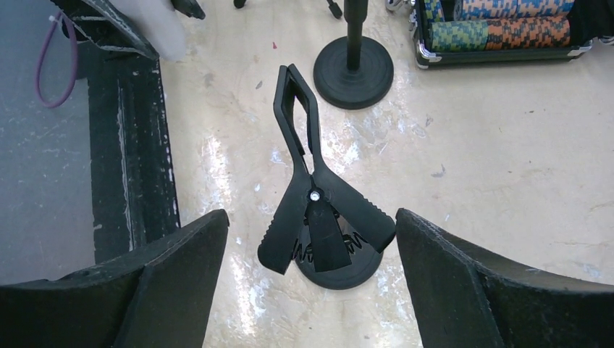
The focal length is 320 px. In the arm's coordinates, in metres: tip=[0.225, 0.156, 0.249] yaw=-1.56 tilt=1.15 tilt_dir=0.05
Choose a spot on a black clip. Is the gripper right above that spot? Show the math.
Black clip: at (321, 199)
Where the gripper would land: (308, 233)
Offset right in the image ~ 0.008 m
Offset up in the image ~ 0.007 m
Image right, in the arm's axes = (cos(yaw), sin(yaw)) = (cos(-1.56), sin(-1.56)) = (0.011, -1.000)
Image up, in the arm's axes = (-sin(yaw), cos(yaw)) = (1.000, 0.011)
Move = offset right * image right + offset up * image up = 0.008 * (0.011, -1.000) + 0.007 * (1.000, 0.011) = (0.007, -0.008) m
Target = tip + move = (0.225, 0.156) + (0.007, -0.008) = (0.232, 0.148) m
Distance to move = sqrt(0.007**2 + (-0.008)**2) = 0.011 m
Lined up (within 0.02 m)? 0.011 < 0.02, so yes
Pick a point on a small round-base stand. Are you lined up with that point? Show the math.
Small round-base stand: at (344, 278)
Where the gripper would land: (308, 233)
Offset right in the image ~ 0.018 m
Offset up in the image ~ -0.013 m
Image right, in the arm's axes = (cos(yaw), sin(yaw)) = (cos(-1.56), sin(-1.56)) = (0.011, -1.000)
Image up, in the arm's axes = (-sin(yaw), cos(yaw)) = (1.000, 0.011)
Move = offset right * image right + offset up * image up = 0.018 * (0.011, -1.000) + (-0.013) * (1.000, 0.011) = (-0.013, -0.018) m
Target = tip + move = (0.225, 0.156) + (-0.013, -0.018) = (0.212, 0.138) m
Distance to move = sqrt((-0.013)**2 + (-0.018)**2) = 0.022 m
Lined up (within 0.02 m)? 0.022 >= 0.02, so no
